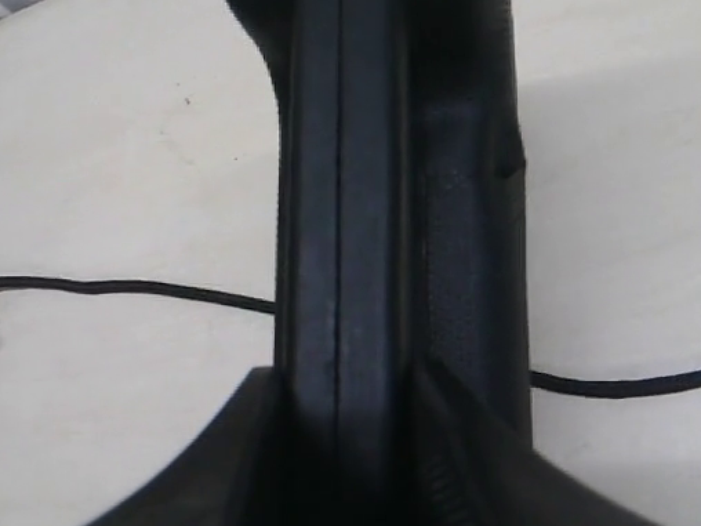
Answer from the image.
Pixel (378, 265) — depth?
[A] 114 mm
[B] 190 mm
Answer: [A]
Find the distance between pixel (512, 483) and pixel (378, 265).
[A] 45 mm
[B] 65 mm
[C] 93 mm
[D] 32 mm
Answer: [A]
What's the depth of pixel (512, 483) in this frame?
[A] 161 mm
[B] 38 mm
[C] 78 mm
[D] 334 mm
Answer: [C]
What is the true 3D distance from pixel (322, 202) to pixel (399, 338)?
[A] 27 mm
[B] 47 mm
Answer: [A]
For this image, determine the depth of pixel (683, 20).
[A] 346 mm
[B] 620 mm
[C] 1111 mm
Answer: [A]
